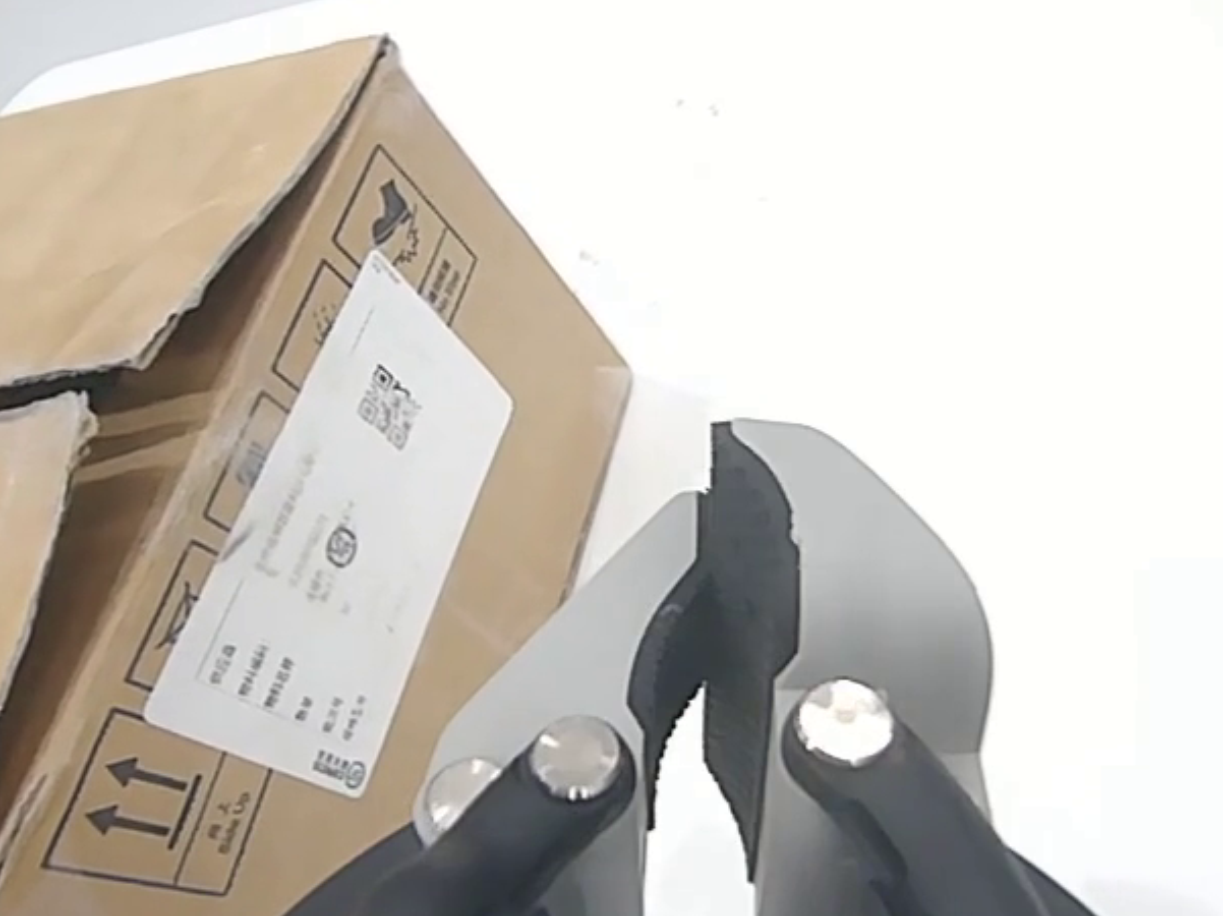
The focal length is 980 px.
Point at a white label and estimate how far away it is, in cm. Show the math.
Location: (332, 526)
Opposite edges: (250, 760), (437, 311)
Span in the image = √((437 - 250)² + (760 - 311)²) = 486 px
Physical span ≈ 13.0 cm
Distance from the camera = focal length × physical span / span in the image = 980 × 13.0 / 486 = 26.2 cm
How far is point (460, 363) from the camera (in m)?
0.293
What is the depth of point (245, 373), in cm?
22.5
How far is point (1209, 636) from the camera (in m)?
0.271
